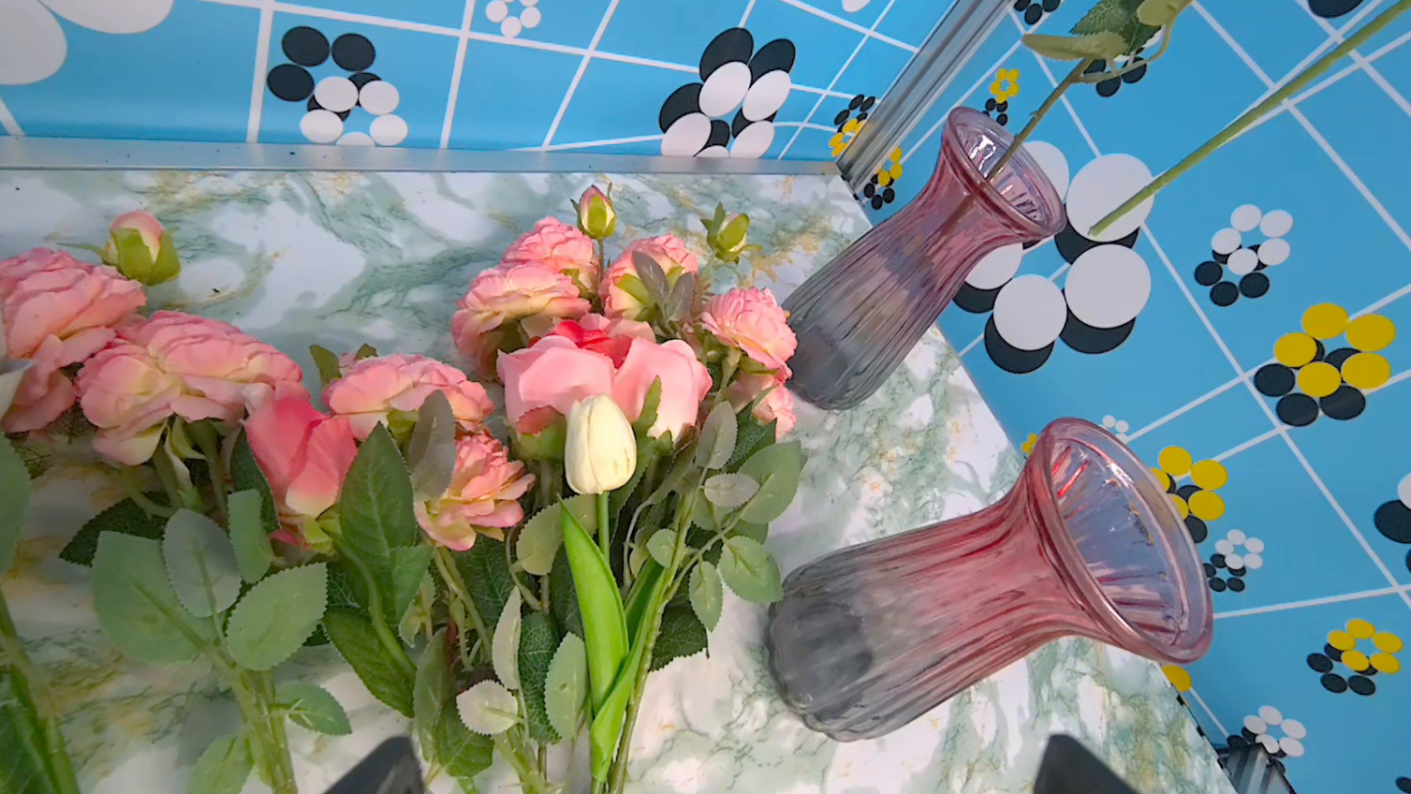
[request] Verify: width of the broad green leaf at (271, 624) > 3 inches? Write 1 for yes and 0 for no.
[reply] 0
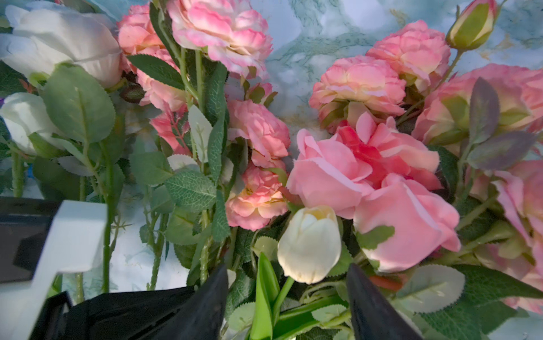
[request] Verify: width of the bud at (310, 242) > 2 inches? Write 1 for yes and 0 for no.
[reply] 0
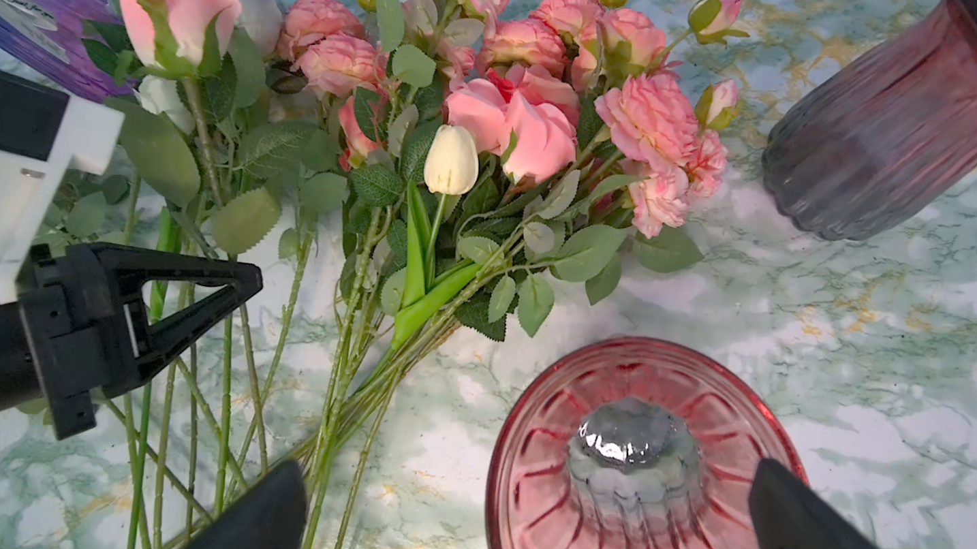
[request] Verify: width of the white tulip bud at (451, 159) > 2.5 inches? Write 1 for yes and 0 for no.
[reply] 0
